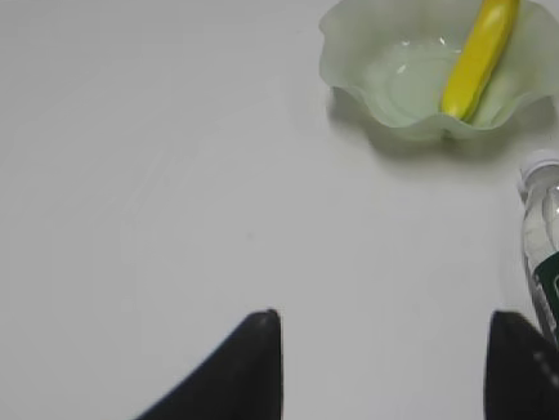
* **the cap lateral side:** Right
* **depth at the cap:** 0.456m
